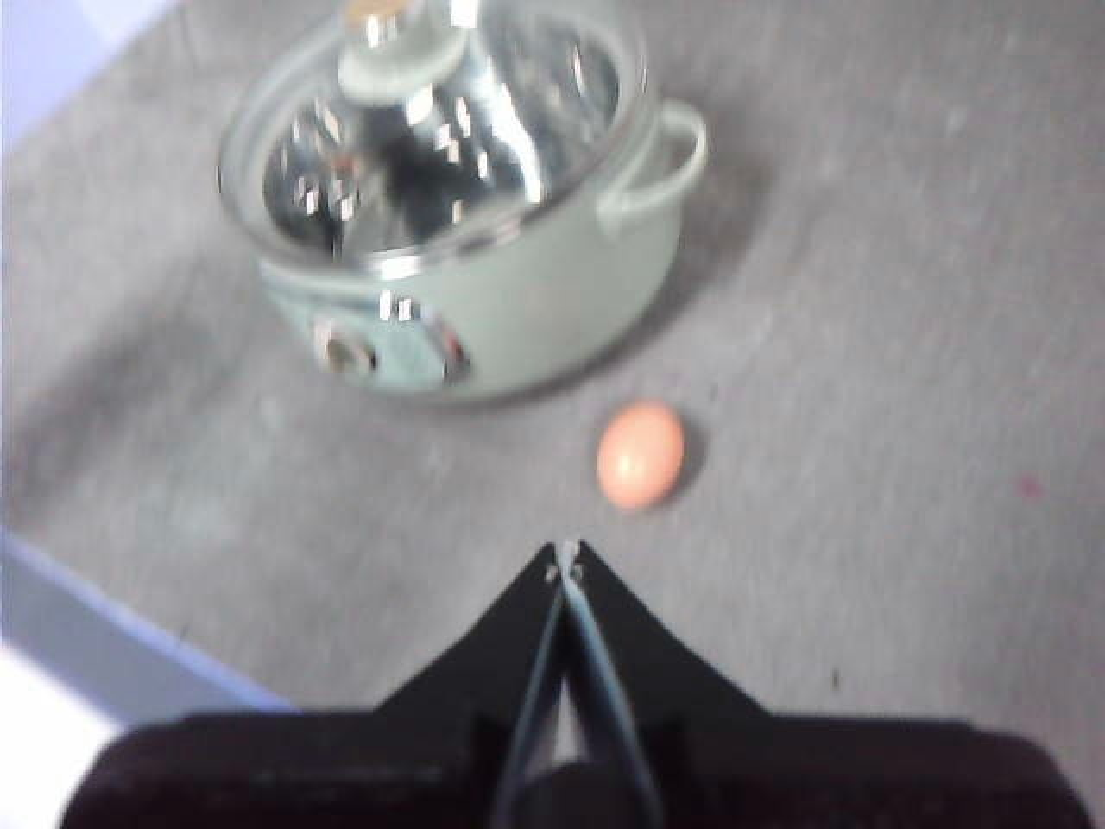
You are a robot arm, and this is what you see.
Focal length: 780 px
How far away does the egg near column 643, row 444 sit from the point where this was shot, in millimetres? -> 393 millimetres
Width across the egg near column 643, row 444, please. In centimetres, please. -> 4.3 centimetres
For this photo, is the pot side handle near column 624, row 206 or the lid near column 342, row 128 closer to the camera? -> The pot side handle
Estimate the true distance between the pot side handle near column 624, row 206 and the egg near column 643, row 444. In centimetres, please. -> 11.7 centimetres
